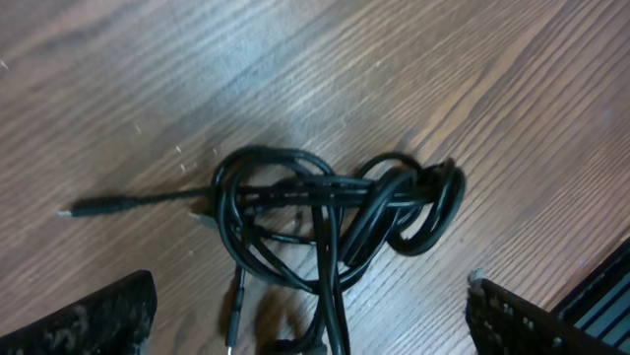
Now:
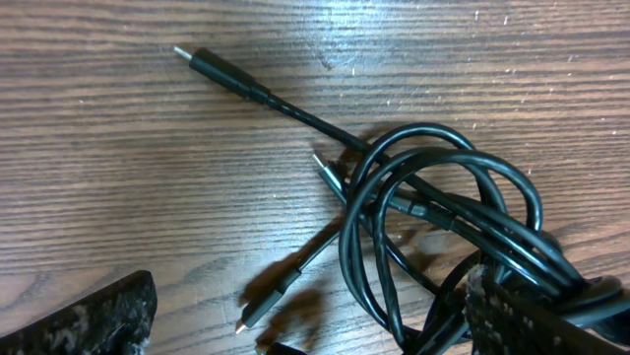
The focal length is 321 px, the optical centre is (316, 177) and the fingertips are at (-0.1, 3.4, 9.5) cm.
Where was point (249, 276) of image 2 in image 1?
[215, 315]
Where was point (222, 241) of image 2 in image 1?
[181, 302]
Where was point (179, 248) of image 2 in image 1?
[157, 326]
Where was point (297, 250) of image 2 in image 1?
[234, 276]
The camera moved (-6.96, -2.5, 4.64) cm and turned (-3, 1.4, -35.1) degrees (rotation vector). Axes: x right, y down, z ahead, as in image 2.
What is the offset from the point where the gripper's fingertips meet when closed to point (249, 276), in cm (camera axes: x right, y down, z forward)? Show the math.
Same point in image 1: (215, 315)
Lens distortion: small
Corrected for the turn = (215, 315) rotated by (3, -1.4, 35.1) degrees = (152, 213)
Disparity in x = 152 - 249 = -97 px
Pixels from centre = 152 - 316 = -164 px
Depth = (focal length · move right - pixels from centre · move ahead) / disparity = (321 · (-6.96) - (-164) · 4.64) / (-97) = (-2234.16 - (-760.96)) / (-97) = -1473.2 / (-97) = 15.2 cm
Right of the camera = (x - centre x) · depth / focal length = (249 - 316) · 15.2 / 321 = -3.2 cm
Down from the camera = (y - centre y) · depth / focal length = (276 - 177) · 15.2 / 321 = 4.7 cm
From the fingertips = (right, down, depth) - fingertips = (-3.2, 4.7, 15.2) - (-0.1, 3.4, 9.5) = (-3.1, 1.3, 5.7) cm
Would the fingertips close on that exact spot? no
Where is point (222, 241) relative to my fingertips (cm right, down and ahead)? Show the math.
Same point in image 1: (181, 302)
Lens distortion: small
Corrected for the turn = (181, 302) rotated by (3, -1.4, 35.1) degrees = (131, 184)
Disparity in x = 131 - 222 = -91 px
Pixels from centre = 131 - 316 = -185 px
Depth = (focal length · move right - pixels from centre · move ahead) / disparity = (321 · (-6.96) - (-185) · 4.64) / (-91) = (-2234.16 - (-858.4)) / (-91) = -1375.76 / (-91) = 15.1 cm
Right of the camera = (x - centre x) · depth / focal length = (222 - 316) · 15.1 / 321 = -4.4 cm
Down from the camera = (y - centre y) · depth / focal length = (241 - 177) · 15.1 / 321 = 3.0 cm
From the fingertips = (right, down, depth) - fingertips = (-4.4, 3.0, 15.1) - (-0.1, 3.4, 9.5) = (-4.3, -0.4, 5.6) cm
Would the fingertips close on that exact spot? no
